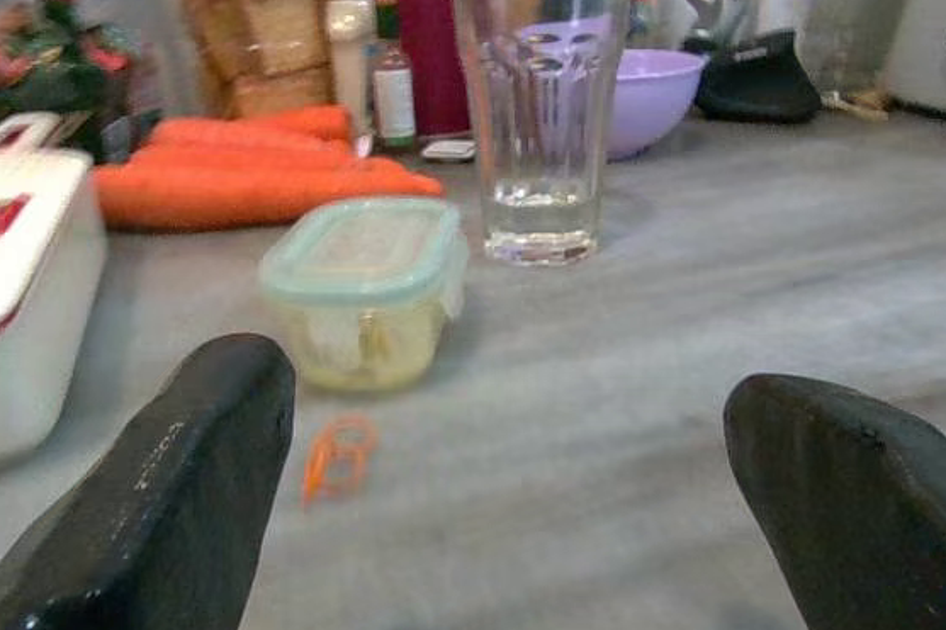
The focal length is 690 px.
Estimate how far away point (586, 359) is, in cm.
25.3
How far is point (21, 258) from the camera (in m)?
0.217
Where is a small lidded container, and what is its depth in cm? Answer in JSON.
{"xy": [367, 289], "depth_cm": 21.9}
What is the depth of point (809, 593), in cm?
8.3
